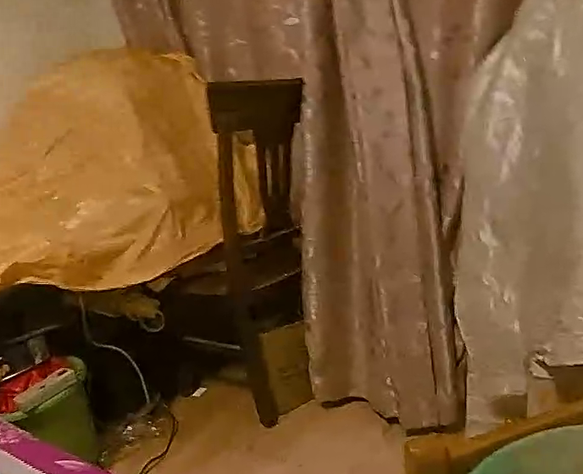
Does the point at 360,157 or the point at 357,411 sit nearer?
the point at 360,157

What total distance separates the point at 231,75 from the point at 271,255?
2.225ft

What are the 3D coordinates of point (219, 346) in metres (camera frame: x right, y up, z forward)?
(-0.219, -0.320, 1.535)

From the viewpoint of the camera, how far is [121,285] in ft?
4.556

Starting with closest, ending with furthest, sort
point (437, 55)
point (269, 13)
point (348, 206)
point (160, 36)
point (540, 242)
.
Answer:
1. point (540, 242)
2. point (437, 55)
3. point (348, 206)
4. point (269, 13)
5. point (160, 36)

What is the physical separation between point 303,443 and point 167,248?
0.674 meters

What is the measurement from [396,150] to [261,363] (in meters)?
0.703

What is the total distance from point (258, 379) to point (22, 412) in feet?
2.251

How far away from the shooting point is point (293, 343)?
1.514 meters

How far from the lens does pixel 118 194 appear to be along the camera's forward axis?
1.512 m

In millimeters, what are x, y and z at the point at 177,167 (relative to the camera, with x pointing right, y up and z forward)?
(-350, 222, 1568)

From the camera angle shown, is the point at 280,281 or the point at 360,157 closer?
the point at 360,157

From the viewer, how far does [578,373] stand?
0.656m

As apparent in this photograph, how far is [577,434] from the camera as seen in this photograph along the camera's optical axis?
38.6 cm

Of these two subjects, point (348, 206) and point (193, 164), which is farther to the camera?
point (193, 164)

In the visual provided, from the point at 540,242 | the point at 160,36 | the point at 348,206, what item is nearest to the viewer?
the point at 540,242

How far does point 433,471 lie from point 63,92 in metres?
1.806

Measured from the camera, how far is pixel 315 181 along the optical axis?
54.86 inches

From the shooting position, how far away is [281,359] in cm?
150.5

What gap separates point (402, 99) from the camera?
1.245 metres

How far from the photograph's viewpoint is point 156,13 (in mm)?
1912

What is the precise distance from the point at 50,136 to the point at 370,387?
135.7 cm

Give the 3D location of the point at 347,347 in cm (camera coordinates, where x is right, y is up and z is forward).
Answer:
(16.1, -31.6, 146.4)
